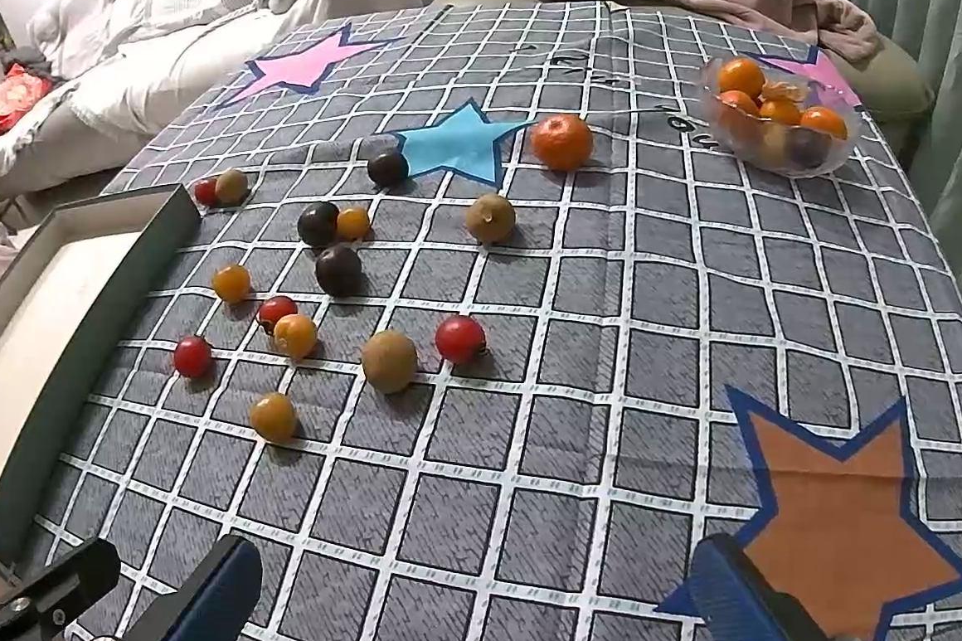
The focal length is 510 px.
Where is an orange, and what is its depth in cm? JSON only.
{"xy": [561, 140], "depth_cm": 28.1}
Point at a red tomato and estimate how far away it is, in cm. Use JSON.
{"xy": [193, 357], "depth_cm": 24.3}
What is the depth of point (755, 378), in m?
0.209
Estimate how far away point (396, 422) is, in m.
0.221
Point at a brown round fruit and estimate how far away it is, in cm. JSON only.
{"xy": [391, 354], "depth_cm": 21.8}
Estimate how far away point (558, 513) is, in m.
0.190
